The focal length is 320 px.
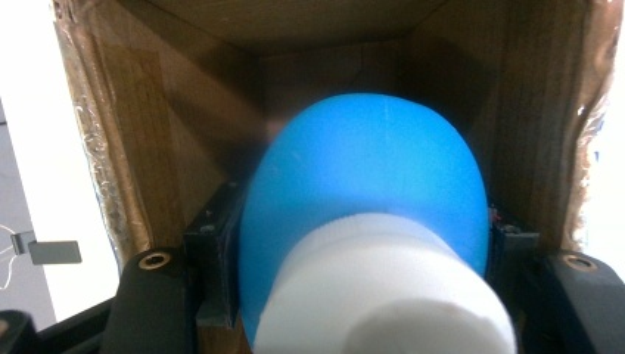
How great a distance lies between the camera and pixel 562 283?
6.1cm

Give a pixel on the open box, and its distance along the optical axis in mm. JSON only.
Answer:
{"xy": [184, 111], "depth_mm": 103}

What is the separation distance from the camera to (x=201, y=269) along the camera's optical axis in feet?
0.24

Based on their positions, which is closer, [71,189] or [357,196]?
[357,196]

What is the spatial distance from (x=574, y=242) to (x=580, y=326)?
2.2cm

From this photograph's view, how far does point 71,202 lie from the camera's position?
0.27m

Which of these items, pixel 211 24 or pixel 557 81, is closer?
pixel 557 81

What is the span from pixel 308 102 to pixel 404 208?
0.17 metres

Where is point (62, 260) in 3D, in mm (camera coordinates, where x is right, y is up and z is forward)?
(-222, -73, 281)

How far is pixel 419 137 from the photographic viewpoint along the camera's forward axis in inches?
2.90

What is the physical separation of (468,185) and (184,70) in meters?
0.09

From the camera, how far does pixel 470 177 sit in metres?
0.08

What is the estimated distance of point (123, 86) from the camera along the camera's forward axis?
7.2cm

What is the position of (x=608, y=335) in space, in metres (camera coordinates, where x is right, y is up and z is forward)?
(0.047, -0.025, 0.051)

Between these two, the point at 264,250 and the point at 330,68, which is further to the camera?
the point at 330,68

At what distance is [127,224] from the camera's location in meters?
0.06

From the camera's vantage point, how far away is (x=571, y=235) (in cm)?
6.7

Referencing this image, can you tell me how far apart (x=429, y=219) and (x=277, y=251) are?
0.115 ft
